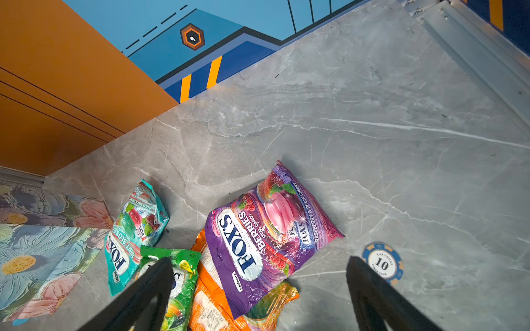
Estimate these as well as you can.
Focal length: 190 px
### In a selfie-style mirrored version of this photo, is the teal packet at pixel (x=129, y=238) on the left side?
no

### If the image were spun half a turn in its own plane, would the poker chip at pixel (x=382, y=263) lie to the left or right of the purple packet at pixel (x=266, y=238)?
left

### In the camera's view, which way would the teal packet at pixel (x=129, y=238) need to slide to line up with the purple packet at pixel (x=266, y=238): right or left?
right

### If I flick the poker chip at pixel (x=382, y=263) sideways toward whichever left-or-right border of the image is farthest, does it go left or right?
left

